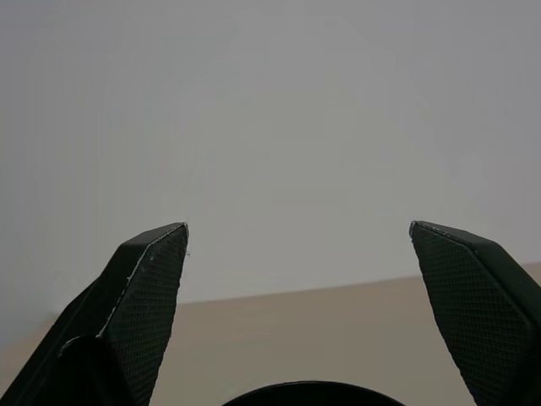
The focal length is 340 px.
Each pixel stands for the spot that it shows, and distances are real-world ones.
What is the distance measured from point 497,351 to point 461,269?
0.70 inches

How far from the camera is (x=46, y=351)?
57 mm

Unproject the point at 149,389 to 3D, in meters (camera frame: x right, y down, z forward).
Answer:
(-0.027, 0.042, 0.074)

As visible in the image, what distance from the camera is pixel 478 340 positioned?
7.1 cm

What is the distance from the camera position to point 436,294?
0.293ft

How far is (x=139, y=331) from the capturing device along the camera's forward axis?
0.068 meters

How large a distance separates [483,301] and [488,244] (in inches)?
0.52

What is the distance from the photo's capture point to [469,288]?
0.241 ft

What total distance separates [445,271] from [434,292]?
0.41 inches

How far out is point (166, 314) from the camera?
0.085 m

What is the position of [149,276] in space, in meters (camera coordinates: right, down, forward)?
(-0.027, 0.016, 0.073)

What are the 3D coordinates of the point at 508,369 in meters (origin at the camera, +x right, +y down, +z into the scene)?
(0.045, 0.032, 0.063)

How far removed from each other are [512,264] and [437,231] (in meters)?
0.021

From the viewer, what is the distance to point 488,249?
7.3 cm

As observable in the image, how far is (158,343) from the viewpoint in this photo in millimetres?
79

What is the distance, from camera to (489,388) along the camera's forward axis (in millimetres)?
68
